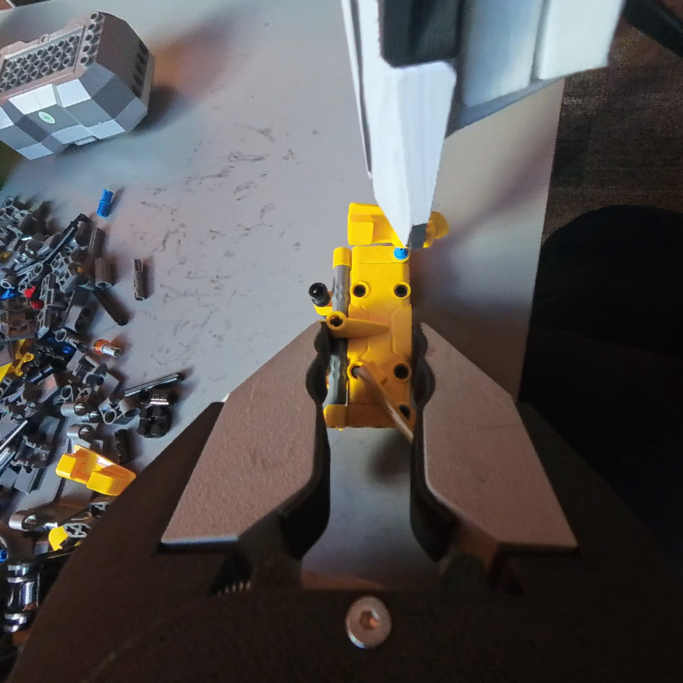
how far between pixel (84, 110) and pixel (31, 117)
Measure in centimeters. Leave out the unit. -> 3.8
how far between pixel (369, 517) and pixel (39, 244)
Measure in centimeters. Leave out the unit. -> 24.8
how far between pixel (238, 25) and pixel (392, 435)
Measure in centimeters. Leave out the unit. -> 27.5
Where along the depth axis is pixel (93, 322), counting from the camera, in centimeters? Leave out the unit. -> 21.9
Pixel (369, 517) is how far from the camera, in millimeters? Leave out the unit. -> 137
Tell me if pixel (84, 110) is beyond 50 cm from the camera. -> no
